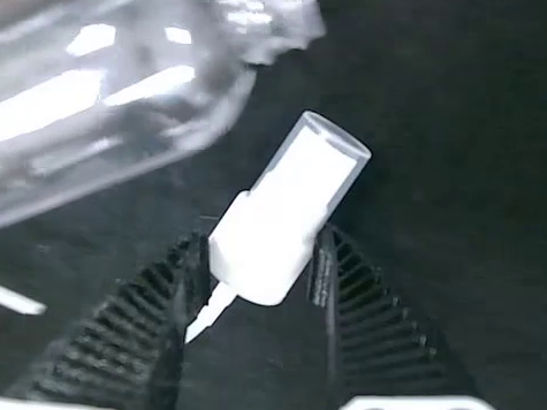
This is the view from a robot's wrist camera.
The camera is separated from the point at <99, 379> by 3.5 inches.
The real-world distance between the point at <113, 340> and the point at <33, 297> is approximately 2.6 inches.
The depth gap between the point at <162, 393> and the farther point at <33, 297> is 2.1 inches.
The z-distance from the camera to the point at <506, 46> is 4.5 inches.
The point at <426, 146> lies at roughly 4.9 inches from the camera.
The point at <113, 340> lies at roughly 3.8 inches from the camera.
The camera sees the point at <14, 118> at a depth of 3.9 inches.
